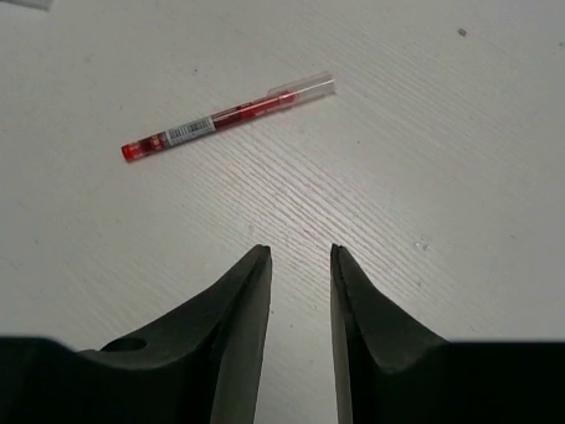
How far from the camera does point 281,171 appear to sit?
308 mm

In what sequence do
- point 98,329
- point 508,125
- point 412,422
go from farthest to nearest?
point 508,125 → point 98,329 → point 412,422

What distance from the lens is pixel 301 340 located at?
0.28 m

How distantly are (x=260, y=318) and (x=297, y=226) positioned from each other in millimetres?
171

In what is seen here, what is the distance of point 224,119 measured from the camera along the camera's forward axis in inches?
12.19

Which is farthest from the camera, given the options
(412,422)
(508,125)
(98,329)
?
(508,125)

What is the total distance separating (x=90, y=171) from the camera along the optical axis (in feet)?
1.01

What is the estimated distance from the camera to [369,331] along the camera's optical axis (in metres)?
0.08

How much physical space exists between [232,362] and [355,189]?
0.23 m

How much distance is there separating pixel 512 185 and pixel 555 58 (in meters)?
0.10

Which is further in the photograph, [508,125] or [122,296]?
[508,125]

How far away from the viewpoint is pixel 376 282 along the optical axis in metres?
0.29

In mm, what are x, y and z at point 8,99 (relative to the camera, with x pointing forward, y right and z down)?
(320, -174, -72)

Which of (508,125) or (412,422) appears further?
(508,125)

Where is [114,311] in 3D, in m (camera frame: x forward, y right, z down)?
(0.289, -0.096, 0.058)

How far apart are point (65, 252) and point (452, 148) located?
0.25m

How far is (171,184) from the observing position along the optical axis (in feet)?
1.01

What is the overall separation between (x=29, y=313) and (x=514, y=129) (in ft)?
1.06

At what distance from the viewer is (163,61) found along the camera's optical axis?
32.6 centimetres

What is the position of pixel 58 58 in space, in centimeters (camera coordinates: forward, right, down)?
(32.7, -14.6, -10.1)

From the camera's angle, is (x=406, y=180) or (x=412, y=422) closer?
(x=412, y=422)

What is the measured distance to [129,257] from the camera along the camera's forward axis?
0.30 meters
